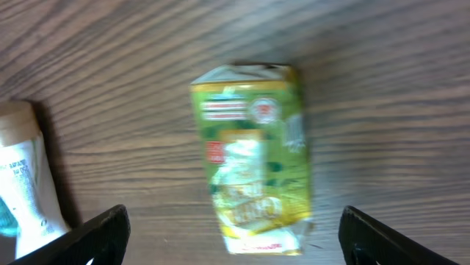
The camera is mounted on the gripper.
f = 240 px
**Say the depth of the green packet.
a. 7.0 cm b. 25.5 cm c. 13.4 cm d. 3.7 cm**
c. 13.4 cm

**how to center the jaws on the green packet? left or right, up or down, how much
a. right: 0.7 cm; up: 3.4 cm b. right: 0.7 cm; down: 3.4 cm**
a. right: 0.7 cm; up: 3.4 cm

